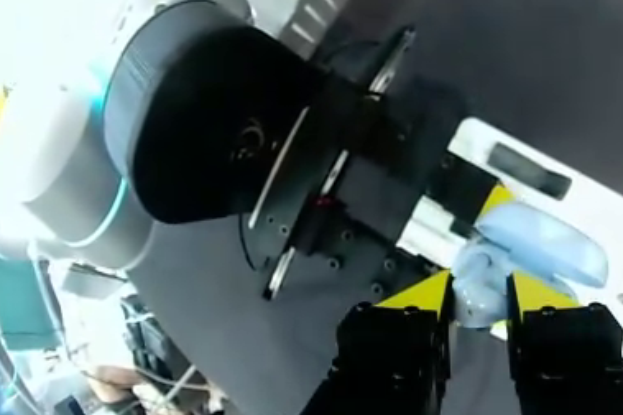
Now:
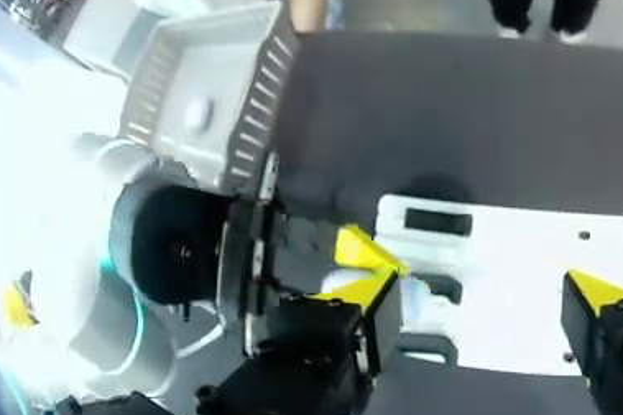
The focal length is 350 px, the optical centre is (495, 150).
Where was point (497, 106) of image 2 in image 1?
[620, 72]
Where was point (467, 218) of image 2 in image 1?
[566, 181]
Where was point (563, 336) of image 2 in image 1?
hidden
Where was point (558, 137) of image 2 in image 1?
out of view
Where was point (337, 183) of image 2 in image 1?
[414, 83]
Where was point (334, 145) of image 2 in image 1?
[424, 40]
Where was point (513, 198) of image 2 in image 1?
[604, 174]
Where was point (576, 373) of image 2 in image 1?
hidden
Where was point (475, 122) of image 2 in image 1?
[594, 79]
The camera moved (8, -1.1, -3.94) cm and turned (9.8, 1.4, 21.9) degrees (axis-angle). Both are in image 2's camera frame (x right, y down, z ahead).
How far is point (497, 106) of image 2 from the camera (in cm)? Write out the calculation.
In image 1: (620, 72)
Lens distortion: too large to triangulate
Depth by eye ≈ 35.1 cm
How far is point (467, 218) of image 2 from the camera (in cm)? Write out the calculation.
In image 1: (566, 181)
Lens distortion: small
With the camera's turn undone = (566, 181) rotated by (-9.8, -1.4, -21.9) degrees = (577, 213)
Parallax in x = 577 − 467 = 110 px
Pixels from centre = 577 − 495 = 82 px
Depth = (focal length × move right − pixels from centre × move ahead) / parallax = (350 × 8 − 82 × (-3.94)) / 110 = (2800 − (-323.08)) / 110 = 3123.08 / 110 = 28.4 cm
